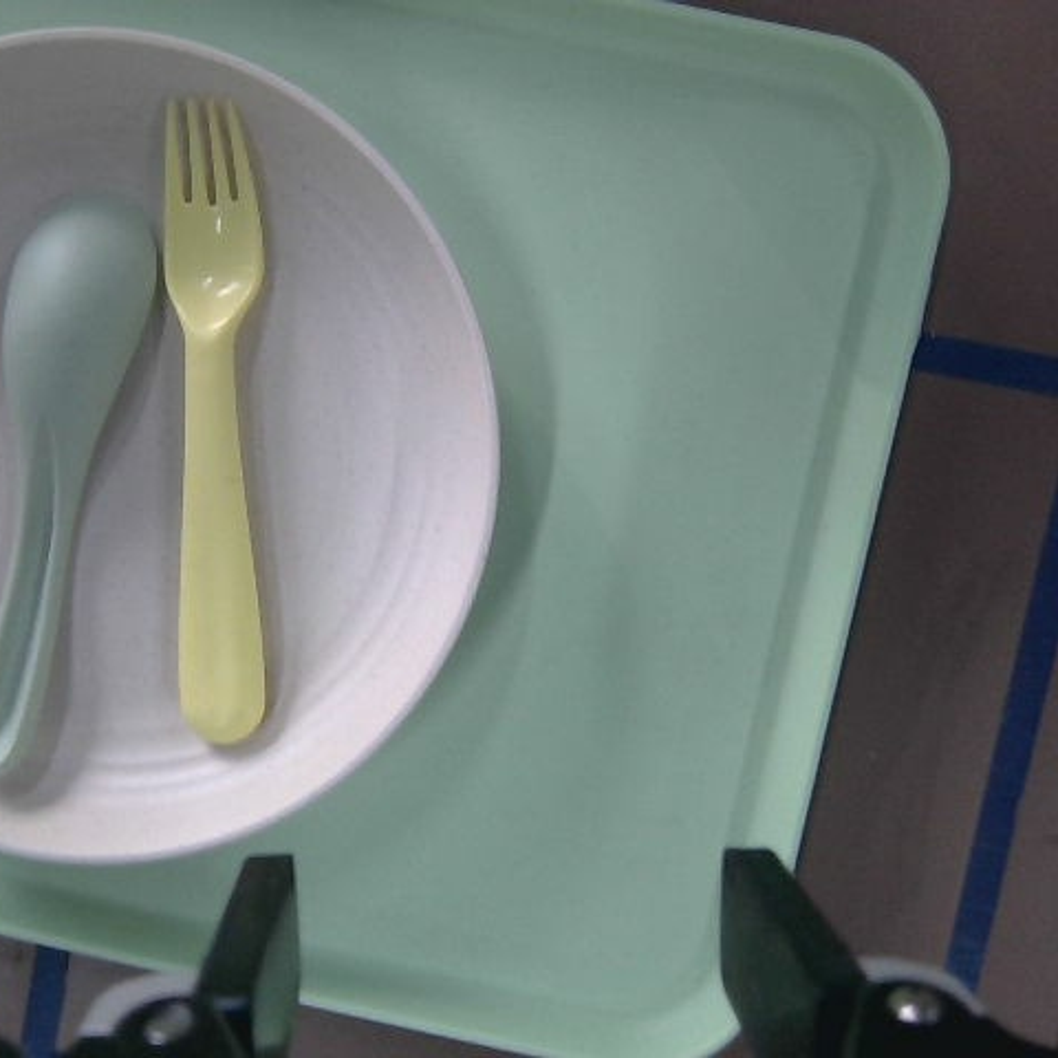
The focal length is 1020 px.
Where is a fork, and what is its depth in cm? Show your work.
Location: (212, 252)
Endpoints: (212, 100), (216, 743)
Span in pixels = √((216 - 212)² + (743 - 100)²) = 643 px
Physical span ≈ 16.0 cm
Depth = focal length · physical span / span in pixels = 1020 · 16.0 / 643 = 25.4 cm
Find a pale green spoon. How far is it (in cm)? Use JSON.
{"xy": [84, 270], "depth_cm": 25.0}
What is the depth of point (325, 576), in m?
0.27
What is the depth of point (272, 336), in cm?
26.4
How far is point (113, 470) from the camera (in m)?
0.27
